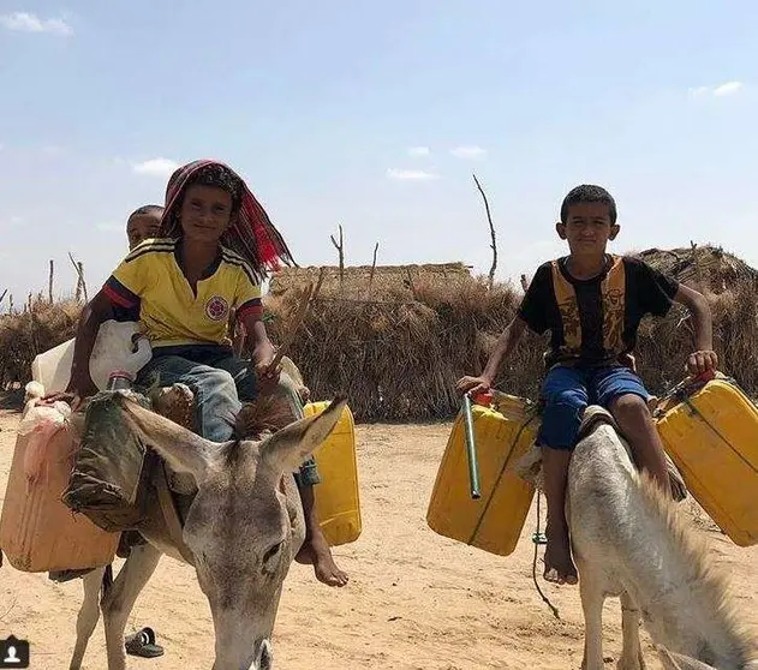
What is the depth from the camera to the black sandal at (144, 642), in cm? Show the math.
Edges: (125, 647), (163, 647)
Actual span across the line of sight ≈ 23.4 cm
Span in pixels = 163 − 125 = 38 px
Focal length ≈ 800 px
Depth = focal length × actual span ÷ span in pixels = 800 × 23.4 ÷ 38 = 492.6 cm
